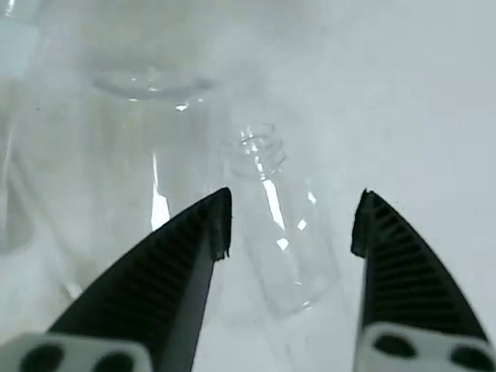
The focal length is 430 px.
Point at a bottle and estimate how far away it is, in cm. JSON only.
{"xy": [280, 221], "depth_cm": 19.3}
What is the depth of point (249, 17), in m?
0.165
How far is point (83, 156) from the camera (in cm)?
16.1
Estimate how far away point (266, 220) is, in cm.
19.1
